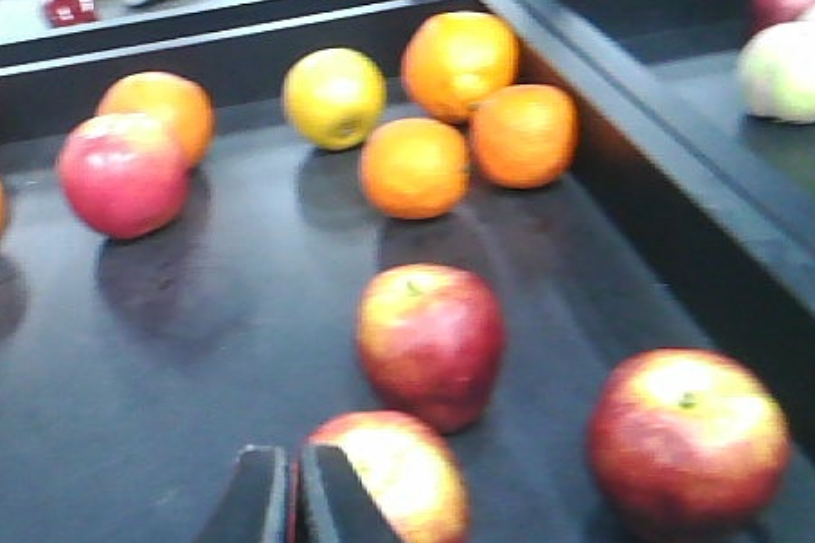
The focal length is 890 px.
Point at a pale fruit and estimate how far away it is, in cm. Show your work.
Pixel: (335, 89)
Opposite edges: (299, 132), (372, 59)
Apparent size = √((372 − 299)² + (132 − 59)²) = 103 px
True size ≈ 8.5 cm
Distance from the camera = focal length × true size ÷ apparent size = 890 × 8.5 ÷ 103 = 73.4 cm
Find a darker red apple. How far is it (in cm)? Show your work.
Pixel: (430, 328)
Opposite edges: (357, 326), (498, 362)
Apparent size = √((498 − 357)² + (362 − 326)²) = 146 px
True size ≈ 7.4 cm
Distance from the camera = focal length × true size ÷ apparent size = 890 × 7.4 ÷ 146 = 45.1 cm
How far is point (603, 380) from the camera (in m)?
0.49
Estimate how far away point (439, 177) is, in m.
0.62
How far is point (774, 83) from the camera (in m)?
0.68
